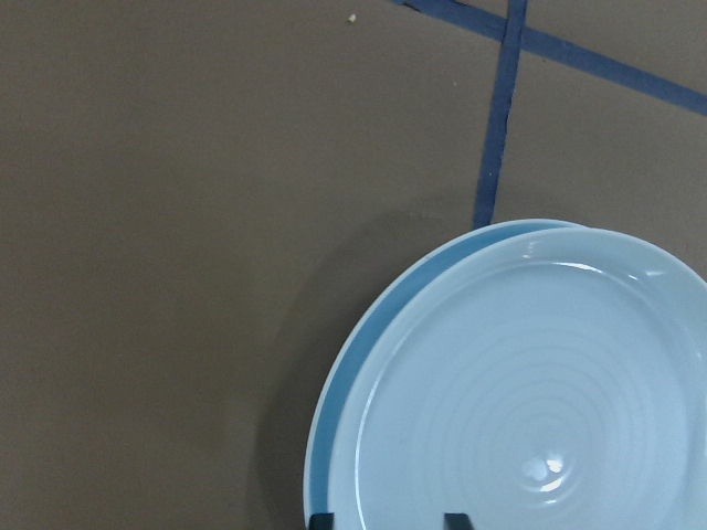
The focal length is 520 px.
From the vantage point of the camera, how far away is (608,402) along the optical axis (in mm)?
227

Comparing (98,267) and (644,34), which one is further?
(644,34)

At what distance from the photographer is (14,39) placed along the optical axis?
159 millimetres

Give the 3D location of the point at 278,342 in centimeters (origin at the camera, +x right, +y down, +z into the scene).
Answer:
(-2.7, 2.5, 19.1)

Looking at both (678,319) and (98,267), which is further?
(678,319)

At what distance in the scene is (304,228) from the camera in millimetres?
192

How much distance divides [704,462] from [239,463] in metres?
0.206

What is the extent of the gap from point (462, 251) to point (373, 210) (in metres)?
0.037

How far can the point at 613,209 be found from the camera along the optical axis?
0.778 ft

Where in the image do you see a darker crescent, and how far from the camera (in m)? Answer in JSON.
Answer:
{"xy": [377, 320], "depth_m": 0.191}

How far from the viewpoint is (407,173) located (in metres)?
0.203

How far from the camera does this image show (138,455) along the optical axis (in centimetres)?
17.8

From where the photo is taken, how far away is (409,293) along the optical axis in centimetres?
19.1

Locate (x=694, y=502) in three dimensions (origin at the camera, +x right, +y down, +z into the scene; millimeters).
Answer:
(154, 103, 234)

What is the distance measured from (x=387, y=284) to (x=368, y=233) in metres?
0.021

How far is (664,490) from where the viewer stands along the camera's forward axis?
0.236 metres

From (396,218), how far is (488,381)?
0.075 metres
